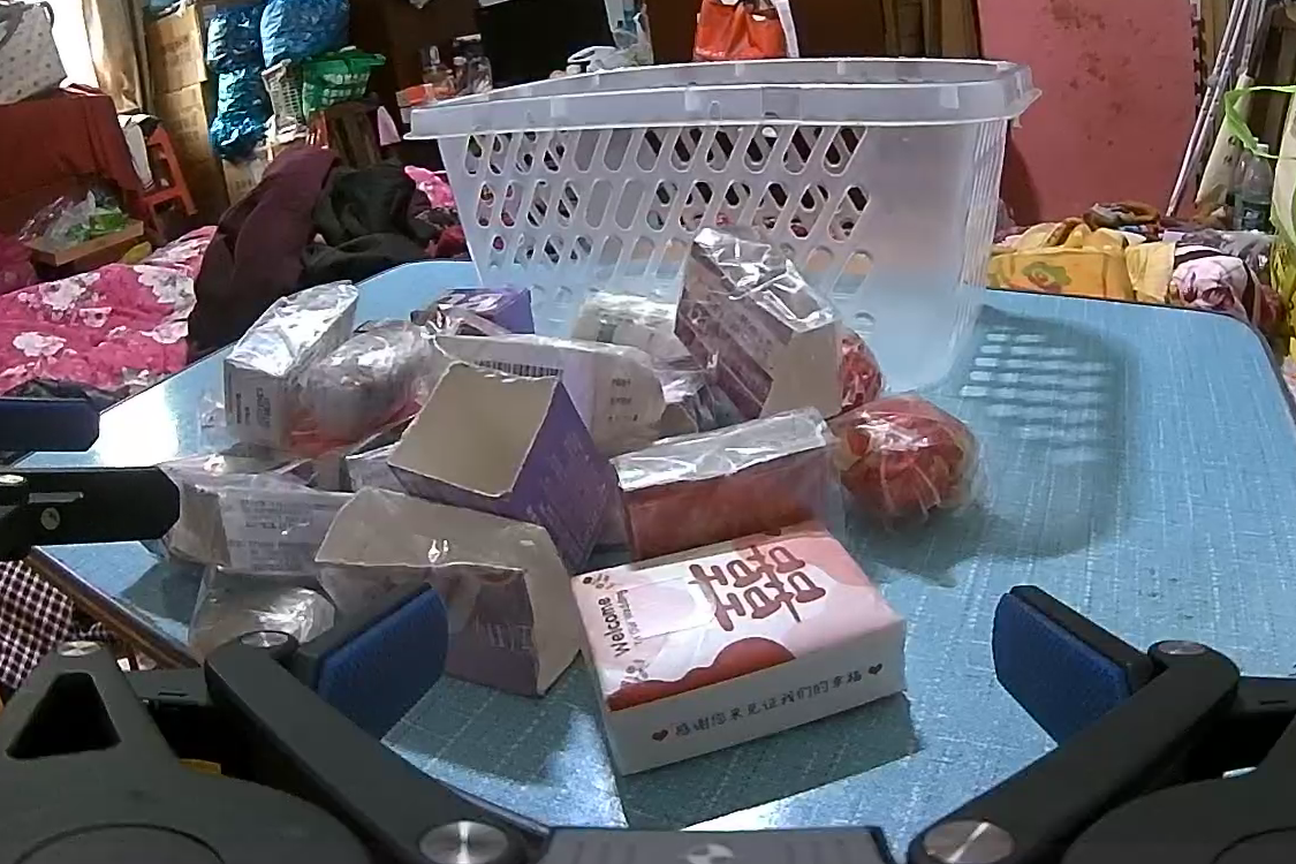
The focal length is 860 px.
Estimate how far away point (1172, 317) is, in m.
0.42
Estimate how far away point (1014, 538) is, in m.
0.26
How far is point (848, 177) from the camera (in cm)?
31.3
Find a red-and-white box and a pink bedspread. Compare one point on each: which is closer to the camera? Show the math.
Red-and-white box: at (742, 638), depth ≈ 18.7 cm
Pink bedspread: at (114, 327), depth ≈ 140.8 cm
Compare the depths: 18.7 < 140.8
Answer: red-and-white box
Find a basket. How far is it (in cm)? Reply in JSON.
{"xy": [863, 166], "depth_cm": 30.7}
